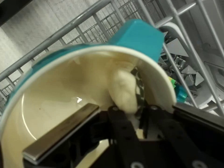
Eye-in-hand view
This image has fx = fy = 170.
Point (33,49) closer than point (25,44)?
Yes.
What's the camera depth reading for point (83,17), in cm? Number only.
16.7
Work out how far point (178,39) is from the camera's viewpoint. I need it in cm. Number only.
59.4
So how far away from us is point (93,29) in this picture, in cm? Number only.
87.8
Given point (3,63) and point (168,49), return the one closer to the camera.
point (168,49)
